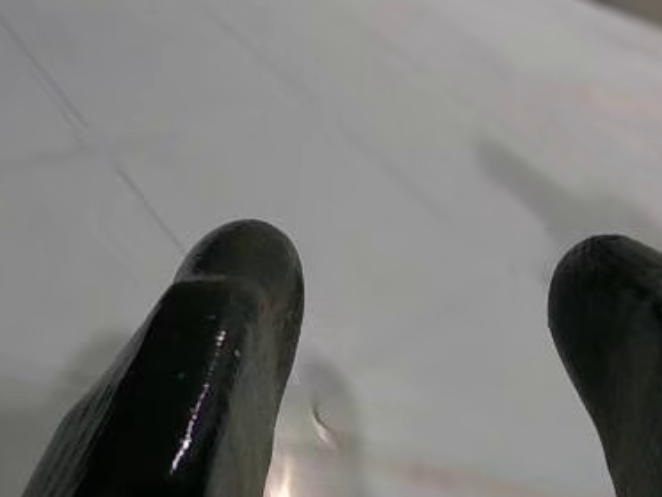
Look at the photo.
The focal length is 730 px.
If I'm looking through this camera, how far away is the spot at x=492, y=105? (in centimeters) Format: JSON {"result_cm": 40.2}
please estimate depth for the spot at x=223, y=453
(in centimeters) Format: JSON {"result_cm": 6.5}
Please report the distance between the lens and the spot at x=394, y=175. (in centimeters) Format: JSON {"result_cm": 28.9}
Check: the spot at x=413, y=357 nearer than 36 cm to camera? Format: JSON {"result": true}
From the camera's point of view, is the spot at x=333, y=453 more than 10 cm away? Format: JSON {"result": true}
